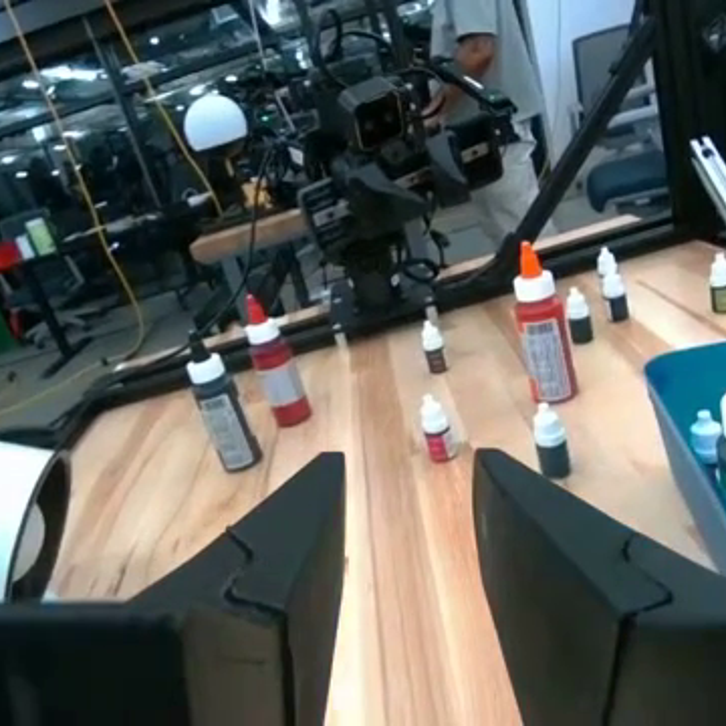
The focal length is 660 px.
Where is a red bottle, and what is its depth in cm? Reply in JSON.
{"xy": [539, 305], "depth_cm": 46.2}
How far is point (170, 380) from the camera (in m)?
0.787
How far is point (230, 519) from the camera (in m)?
0.473
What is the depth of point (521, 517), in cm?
8.1
